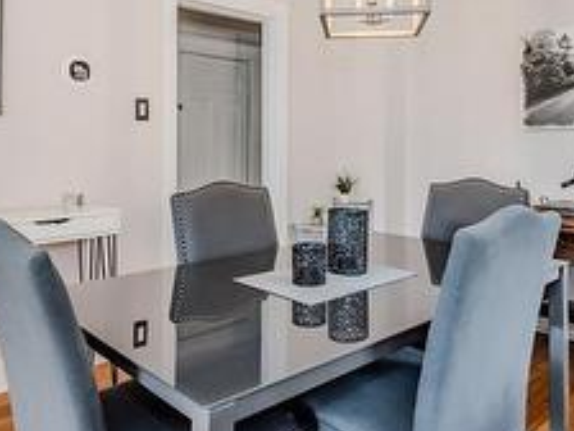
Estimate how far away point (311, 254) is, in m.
1.591
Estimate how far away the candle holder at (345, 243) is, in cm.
170.9
